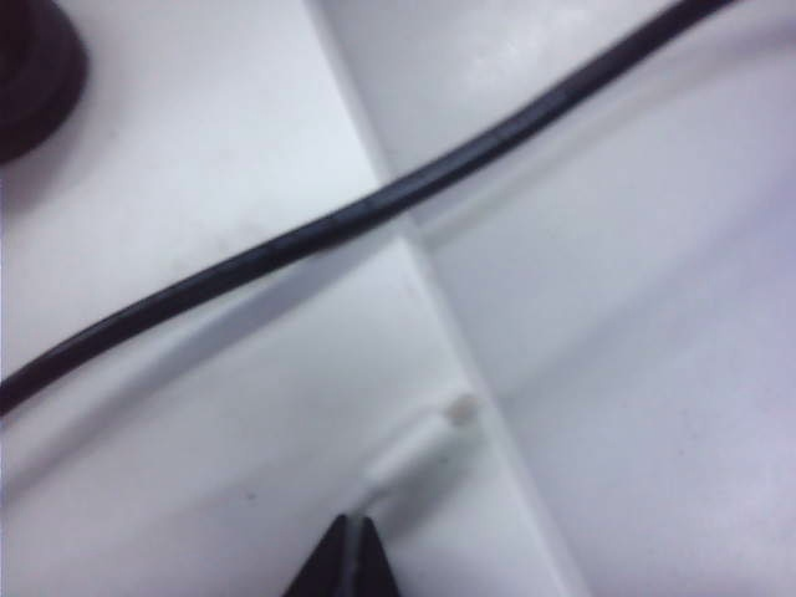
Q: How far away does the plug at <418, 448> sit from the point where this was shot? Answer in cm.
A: Roughly 11.1 cm.
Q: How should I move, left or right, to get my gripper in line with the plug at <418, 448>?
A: Right.
